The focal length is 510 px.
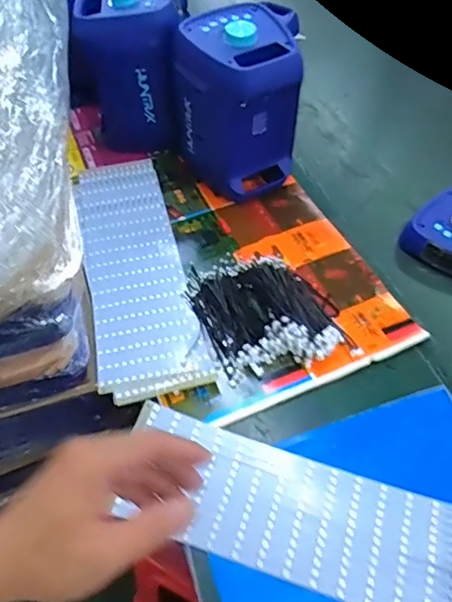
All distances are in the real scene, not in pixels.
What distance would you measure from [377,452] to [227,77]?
1.693ft

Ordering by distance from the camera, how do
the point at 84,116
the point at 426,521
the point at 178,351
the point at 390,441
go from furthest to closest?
the point at 84,116 → the point at 178,351 → the point at 390,441 → the point at 426,521

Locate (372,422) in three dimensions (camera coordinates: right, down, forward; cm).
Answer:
(17.7, 14.6, 61.5)

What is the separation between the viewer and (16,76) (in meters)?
0.490

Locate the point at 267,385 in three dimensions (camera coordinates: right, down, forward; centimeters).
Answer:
(5.3, 11.0, 65.6)

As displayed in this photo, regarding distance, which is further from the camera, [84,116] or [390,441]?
[84,116]

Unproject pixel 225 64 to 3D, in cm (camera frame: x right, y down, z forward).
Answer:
(-0.1, -30.6, 66.7)

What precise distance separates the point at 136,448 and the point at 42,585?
3.22 inches

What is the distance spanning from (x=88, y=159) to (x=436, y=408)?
2.314ft

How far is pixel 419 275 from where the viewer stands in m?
0.772

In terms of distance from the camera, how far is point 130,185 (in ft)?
2.844

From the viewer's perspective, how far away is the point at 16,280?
512 mm

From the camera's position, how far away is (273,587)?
517 mm

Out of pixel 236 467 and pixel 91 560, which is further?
pixel 236 467

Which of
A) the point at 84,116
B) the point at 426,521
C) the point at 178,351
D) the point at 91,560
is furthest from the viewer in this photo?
the point at 84,116

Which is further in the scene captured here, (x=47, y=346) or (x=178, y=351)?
(x=178, y=351)

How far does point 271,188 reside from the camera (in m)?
0.861

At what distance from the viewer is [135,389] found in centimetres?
63.5

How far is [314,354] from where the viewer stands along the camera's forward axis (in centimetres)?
65.1

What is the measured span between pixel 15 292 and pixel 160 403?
0.216 meters

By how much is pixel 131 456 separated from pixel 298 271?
0.519 m

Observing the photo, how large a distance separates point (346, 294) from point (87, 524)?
1.810 ft

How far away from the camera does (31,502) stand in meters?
0.271
